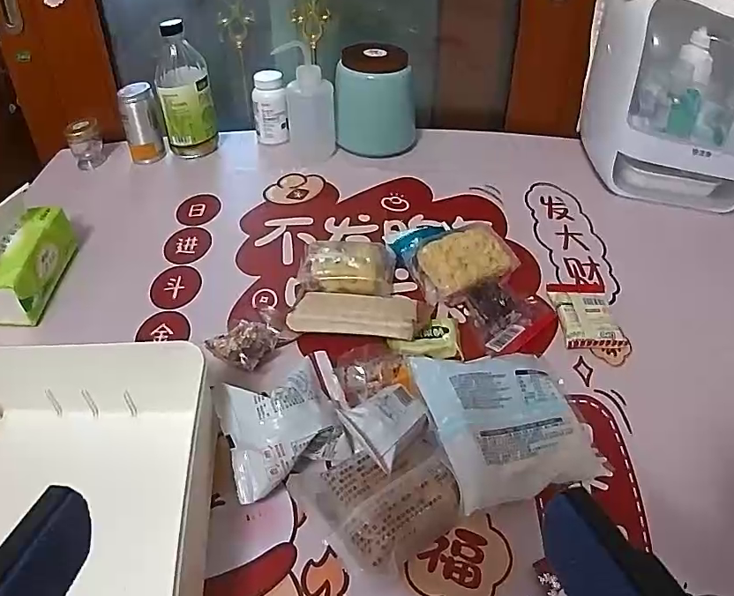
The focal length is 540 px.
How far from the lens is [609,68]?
60.7 centimetres

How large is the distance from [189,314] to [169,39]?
1.224 ft

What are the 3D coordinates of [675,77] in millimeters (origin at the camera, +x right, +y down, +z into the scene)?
(393, -282, 566)

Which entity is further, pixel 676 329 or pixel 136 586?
pixel 676 329

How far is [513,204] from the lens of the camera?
2.153ft

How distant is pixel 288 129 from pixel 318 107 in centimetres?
8.4

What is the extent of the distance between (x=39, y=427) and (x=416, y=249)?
15.88 inches

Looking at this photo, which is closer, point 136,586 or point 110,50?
point 136,586

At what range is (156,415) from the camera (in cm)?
42.7

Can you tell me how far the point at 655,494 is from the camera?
38.9cm

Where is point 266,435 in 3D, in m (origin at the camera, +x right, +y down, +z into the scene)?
(-0.069, 0.096, 0.367)

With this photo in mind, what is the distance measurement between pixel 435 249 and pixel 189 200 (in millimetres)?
320

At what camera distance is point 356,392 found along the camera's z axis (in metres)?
0.44

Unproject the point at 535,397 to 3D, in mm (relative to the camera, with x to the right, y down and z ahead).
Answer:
(137, 78, 420)

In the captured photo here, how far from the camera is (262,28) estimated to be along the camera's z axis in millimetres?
706

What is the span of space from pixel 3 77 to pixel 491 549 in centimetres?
204.5

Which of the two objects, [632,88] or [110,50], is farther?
[110,50]

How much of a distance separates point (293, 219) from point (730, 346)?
1.712 ft

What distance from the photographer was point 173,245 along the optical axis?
0.59m

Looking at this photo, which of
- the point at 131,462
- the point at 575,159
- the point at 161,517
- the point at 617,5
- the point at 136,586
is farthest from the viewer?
the point at 575,159

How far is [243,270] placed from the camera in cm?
56.1

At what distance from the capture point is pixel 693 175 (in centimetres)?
63.4

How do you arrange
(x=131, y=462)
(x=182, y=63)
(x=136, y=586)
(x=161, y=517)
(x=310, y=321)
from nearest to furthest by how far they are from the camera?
(x=136, y=586) → (x=161, y=517) → (x=131, y=462) → (x=310, y=321) → (x=182, y=63)
